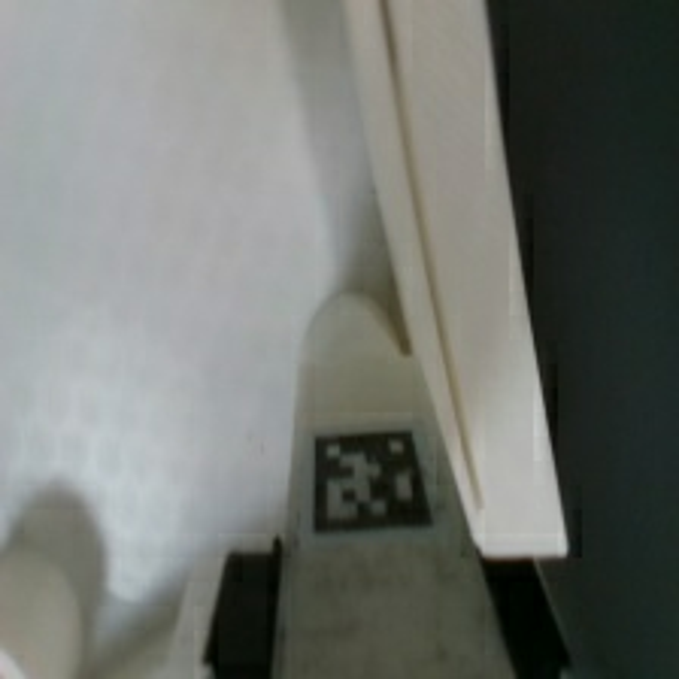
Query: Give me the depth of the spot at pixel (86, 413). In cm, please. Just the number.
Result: 14.3
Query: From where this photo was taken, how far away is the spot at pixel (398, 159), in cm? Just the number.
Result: 11.3
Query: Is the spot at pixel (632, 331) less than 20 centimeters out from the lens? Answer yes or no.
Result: Yes
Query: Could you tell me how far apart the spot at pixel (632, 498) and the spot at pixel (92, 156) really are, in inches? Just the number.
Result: 7.2
